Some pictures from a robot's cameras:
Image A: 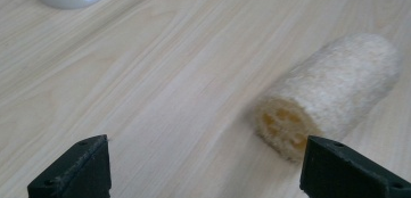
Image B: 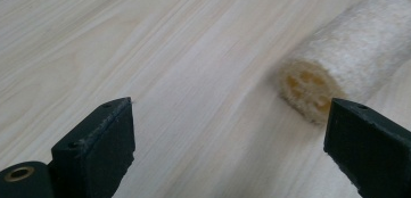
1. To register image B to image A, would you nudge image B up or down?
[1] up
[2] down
[2] down
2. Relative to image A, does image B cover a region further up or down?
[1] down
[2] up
[1] down
